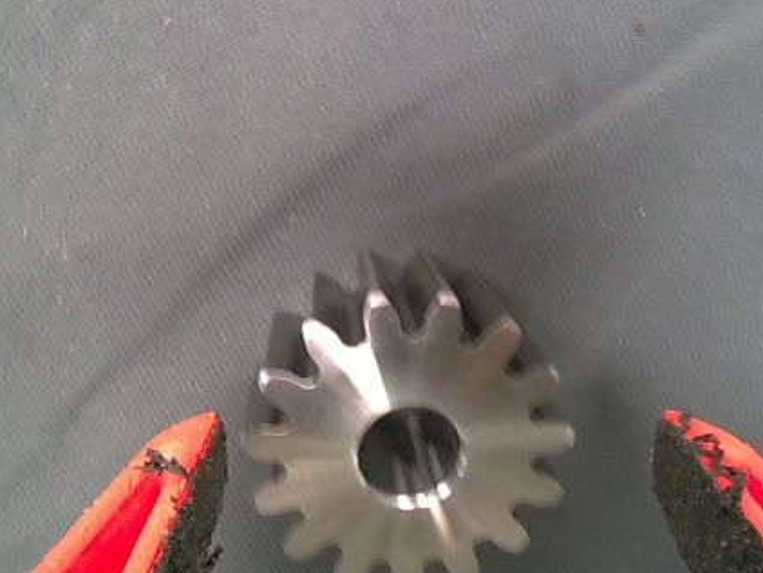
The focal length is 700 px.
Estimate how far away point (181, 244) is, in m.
0.121
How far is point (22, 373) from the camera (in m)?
0.125
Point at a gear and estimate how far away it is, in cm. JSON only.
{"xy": [404, 434], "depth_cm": 10.6}
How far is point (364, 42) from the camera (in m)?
0.115
